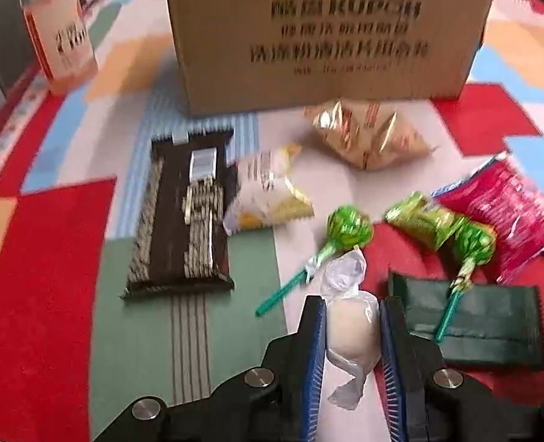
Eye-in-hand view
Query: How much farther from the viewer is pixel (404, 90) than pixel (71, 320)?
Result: about 8.3 centimetres
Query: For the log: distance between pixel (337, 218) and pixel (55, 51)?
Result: about 33.5 centimetres
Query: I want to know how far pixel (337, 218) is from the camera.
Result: about 19.6 centimetres
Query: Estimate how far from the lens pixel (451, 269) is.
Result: about 19.3 centimetres
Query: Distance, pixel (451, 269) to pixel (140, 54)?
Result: about 38.5 centimetres
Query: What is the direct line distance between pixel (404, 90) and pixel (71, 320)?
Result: about 29.4 centimetres
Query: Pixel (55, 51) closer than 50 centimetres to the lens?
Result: yes
